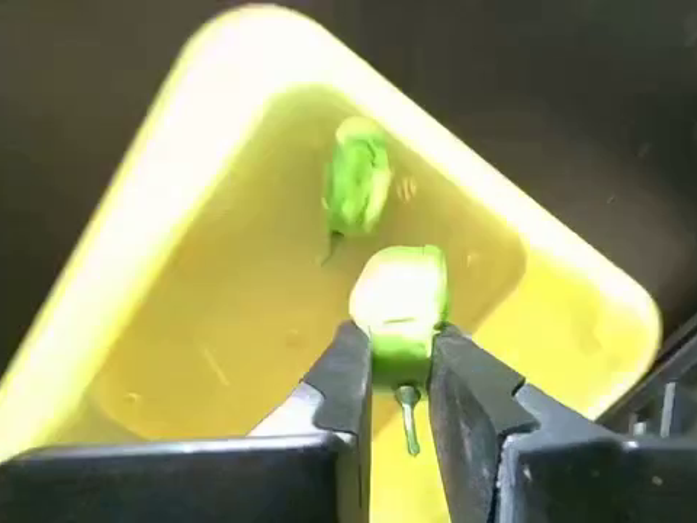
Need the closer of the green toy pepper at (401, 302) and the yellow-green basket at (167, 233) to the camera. That would be the green toy pepper.
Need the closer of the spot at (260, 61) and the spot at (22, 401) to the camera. That would be the spot at (260, 61).
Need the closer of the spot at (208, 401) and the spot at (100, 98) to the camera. That would be the spot at (100, 98).
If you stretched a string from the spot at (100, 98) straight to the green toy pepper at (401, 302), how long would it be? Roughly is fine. My estimate is 5 inches.
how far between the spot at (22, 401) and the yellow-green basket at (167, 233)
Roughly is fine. Around 4 inches, point to point.
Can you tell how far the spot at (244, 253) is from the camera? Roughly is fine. I'd estimate 7 inches.
